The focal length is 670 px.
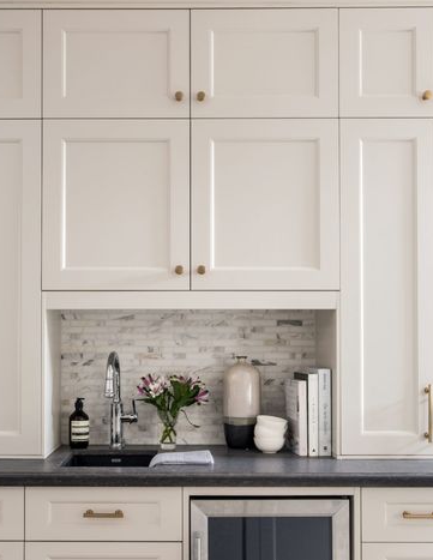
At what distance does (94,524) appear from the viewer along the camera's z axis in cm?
216

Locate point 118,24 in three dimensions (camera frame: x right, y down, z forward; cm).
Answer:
(-36, -93, 243)

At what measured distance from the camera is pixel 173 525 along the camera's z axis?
2.16 metres

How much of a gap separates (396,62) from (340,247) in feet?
2.32

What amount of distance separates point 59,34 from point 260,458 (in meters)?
1.71

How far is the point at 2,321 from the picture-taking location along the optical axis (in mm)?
2384

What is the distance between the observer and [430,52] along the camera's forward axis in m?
2.46

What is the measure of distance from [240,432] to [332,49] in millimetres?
1476

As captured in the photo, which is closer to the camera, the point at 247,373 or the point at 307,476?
the point at 307,476

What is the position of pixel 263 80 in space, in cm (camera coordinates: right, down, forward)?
(17, -73, 245)

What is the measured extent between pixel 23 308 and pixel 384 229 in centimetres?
134

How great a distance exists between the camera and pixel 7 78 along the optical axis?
2419 millimetres

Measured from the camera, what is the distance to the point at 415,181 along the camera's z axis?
2450 mm

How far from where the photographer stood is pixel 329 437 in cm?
247

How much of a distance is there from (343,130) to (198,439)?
4.43ft

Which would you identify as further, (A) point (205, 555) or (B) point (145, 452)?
(B) point (145, 452)

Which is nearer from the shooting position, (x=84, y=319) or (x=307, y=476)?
(x=307, y=476)

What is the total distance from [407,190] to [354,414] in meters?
0.83

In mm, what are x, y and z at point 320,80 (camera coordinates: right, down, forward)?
(379, -725, 2449)

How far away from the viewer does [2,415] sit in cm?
237

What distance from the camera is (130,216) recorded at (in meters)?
2.43
